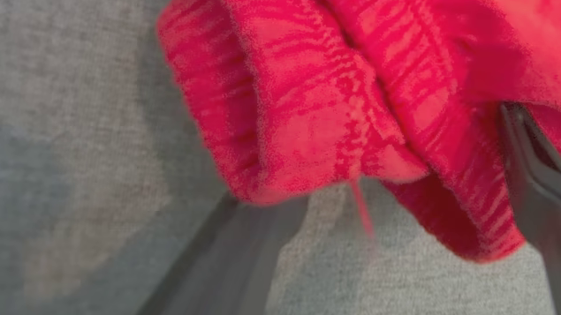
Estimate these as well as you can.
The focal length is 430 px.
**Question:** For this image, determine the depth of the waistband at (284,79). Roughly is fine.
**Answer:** Approximately 71 millimeters.

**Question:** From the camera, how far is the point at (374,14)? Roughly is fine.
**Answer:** Approximately 76 millimeters.

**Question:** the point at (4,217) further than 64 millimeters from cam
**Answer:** Yes.

